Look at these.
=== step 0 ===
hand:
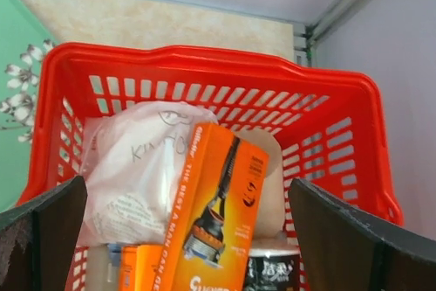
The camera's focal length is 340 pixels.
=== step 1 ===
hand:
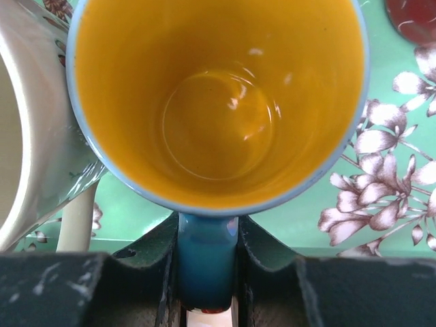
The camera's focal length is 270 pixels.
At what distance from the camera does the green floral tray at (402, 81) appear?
18.9 centimeters.
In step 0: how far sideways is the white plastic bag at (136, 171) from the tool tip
Left: 5.2 centimeters.
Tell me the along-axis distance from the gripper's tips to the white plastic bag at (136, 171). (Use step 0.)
10.1 centimeters.
